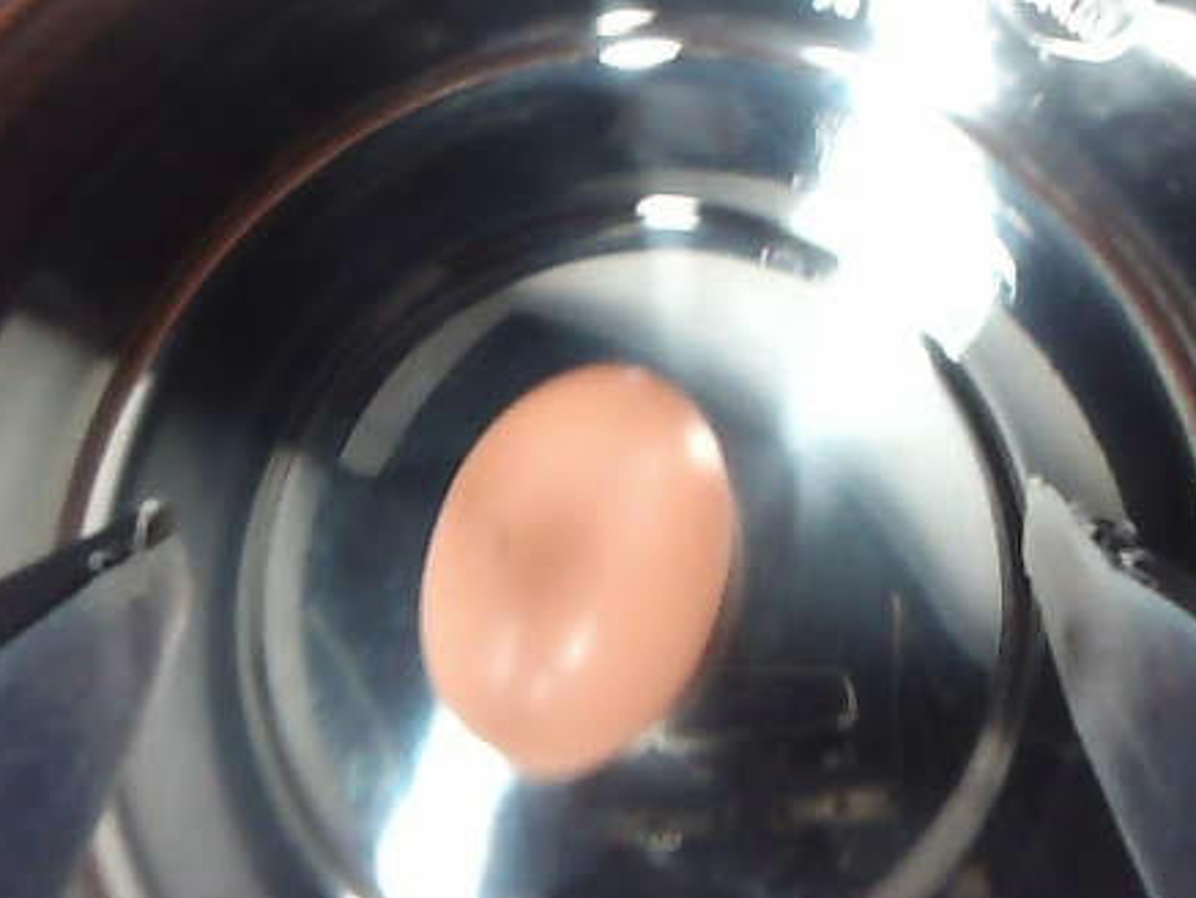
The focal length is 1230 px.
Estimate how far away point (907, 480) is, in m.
0.196
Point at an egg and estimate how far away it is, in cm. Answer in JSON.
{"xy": [576, 570], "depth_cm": 17.2}
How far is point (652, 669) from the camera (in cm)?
17.2
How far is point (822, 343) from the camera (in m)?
0.204
